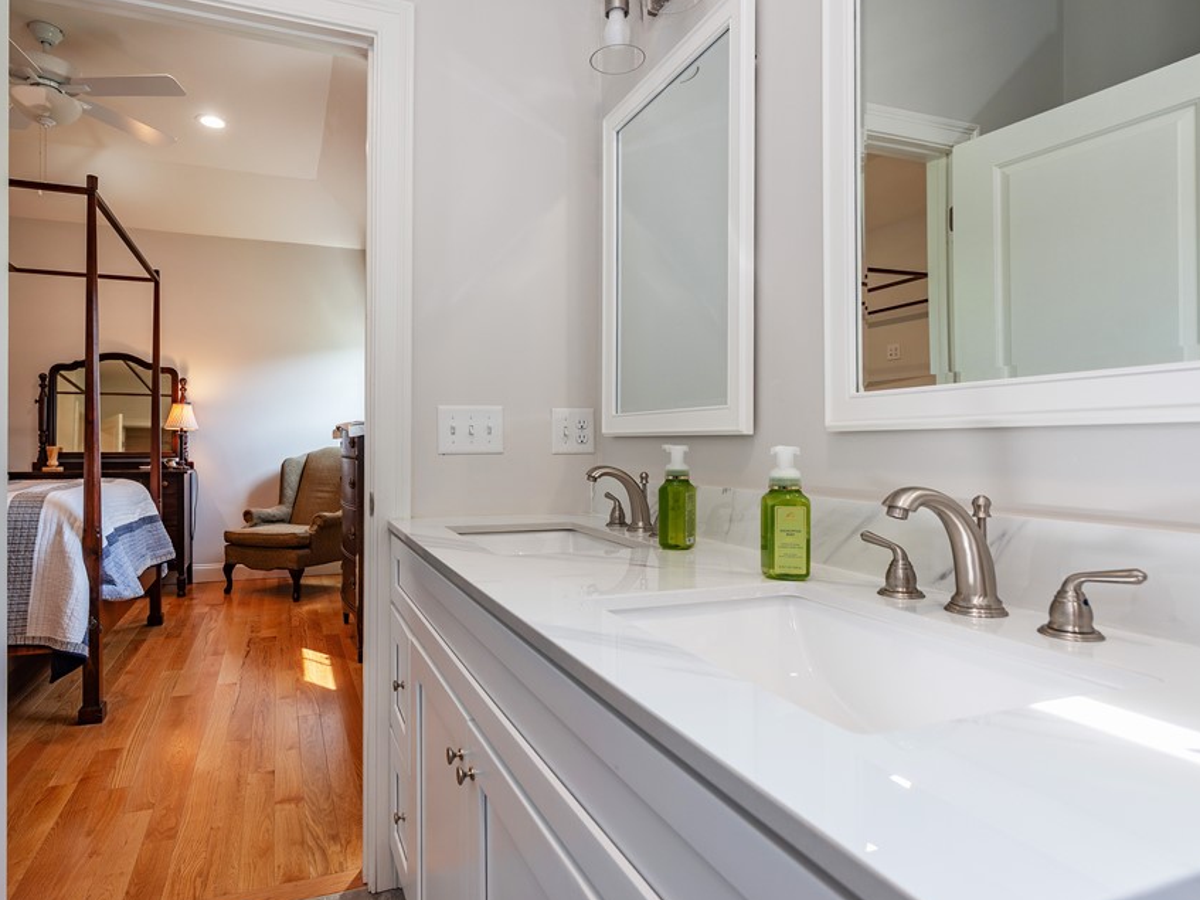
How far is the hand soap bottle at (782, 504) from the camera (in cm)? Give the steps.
Edge pixels: (786, 446), (785, 580)
Real span ≈ 19.6 cm
Span in pixels = √((786 - 785)² + (580 - 446)²) = 134 px
Focal length ≈ 680 px
Depth = focal length × real span / span in pixels = 680 × 19.6 / 134 = 99.5 cm
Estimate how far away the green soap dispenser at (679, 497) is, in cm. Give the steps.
Edge pixels: (679, 445), (675, 550)
Real span ≈ 19.6 cm
Span in pixels = √((679 - 675)² + (550 - 445)²) = 105 px
Depth = focal length × real span / span in pixels = 680 × 19.6 / 105 = 126.9 cm
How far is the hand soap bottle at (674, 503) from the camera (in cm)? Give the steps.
Edge pixels: (678, 445), (675, 550)
Real span ≈ 19.6 cm
Span in pixels = √((678 - 675)² + (550 - 445)²) = 105 px
Depth = focal length × real span / span in pixels = 680 × 19.6 / 105 = 126.9 cm
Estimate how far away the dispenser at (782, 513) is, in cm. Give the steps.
Edge pixels: (785, 445), (785, 580)
Real span ≈ 19.7 cm
Span in pixels = 580 - 445 = 135 px
Depth = focal length × real span / span in pixels = 680 × 19.7 / 135 = 99.2 cm
